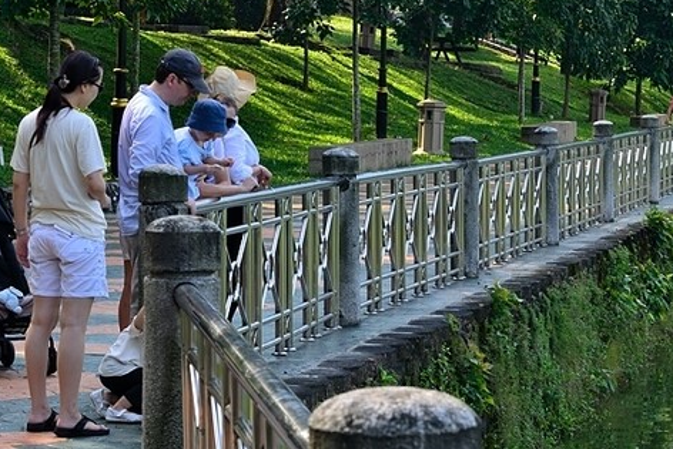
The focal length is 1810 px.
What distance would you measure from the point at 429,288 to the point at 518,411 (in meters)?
1.24

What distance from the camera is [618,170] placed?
1944cm

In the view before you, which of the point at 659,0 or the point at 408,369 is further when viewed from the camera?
the point at 659,0

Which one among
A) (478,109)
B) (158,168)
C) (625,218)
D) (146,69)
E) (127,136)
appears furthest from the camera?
(478,109)

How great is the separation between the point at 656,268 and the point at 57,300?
423 inches

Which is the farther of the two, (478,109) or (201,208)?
(478,109)

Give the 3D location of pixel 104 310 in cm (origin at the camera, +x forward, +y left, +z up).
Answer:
(1350, 173, -64)

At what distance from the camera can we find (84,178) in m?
8.43

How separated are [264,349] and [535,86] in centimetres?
3376

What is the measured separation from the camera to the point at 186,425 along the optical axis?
18.8ft

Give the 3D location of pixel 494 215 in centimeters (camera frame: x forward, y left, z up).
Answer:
(1417, -123, 7)

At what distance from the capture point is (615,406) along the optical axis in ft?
47.5

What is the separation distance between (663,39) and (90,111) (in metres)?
13.7

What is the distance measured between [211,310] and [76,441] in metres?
3.33

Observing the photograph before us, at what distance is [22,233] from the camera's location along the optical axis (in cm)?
864

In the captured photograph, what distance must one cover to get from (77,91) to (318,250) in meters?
2.28

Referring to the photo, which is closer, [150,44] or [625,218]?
[625,218]

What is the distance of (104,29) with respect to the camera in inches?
1499

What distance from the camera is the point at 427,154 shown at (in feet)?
104

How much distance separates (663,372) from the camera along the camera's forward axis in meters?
16.4

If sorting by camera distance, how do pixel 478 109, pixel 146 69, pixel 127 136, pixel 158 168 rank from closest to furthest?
pixel 158 168
pixel 127 136
pixel 146 69
pixel 478 109

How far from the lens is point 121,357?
8833mm

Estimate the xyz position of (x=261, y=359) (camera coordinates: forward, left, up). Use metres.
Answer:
(4.51, 0.19, -0.34)
